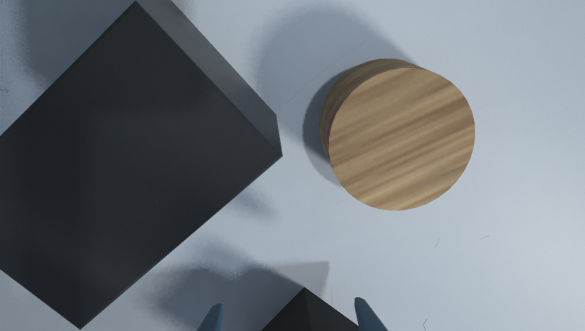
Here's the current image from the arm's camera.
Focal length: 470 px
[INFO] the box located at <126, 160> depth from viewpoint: 4.1 in
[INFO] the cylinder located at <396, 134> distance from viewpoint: 5.1 in
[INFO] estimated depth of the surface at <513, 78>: 5.9 in
